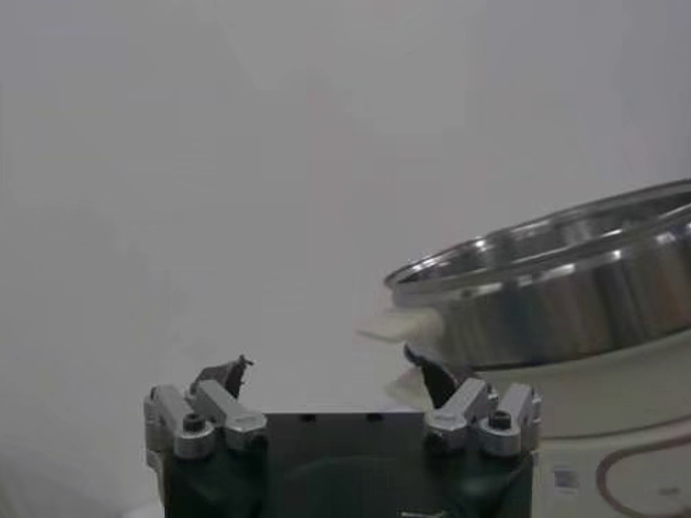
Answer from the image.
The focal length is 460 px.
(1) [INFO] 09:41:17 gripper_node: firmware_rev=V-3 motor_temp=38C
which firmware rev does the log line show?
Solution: The log line shows firmware rev V-3.
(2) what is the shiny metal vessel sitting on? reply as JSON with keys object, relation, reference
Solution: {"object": "metal pot", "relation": "on", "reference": "cream-coloured base"}
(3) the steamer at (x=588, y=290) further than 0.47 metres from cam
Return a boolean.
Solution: False
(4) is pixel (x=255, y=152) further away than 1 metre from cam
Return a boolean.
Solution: False
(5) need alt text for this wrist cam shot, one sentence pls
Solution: A robot gripper with dark fingertips in front of a tilted-looking stainless steel pot on a cream base, against a plain grey background.
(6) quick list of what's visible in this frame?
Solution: A shiny metal pot with a pale handle, a cream-coloured base under it, a gripper with two dark fingertips, and a plain light grey background.
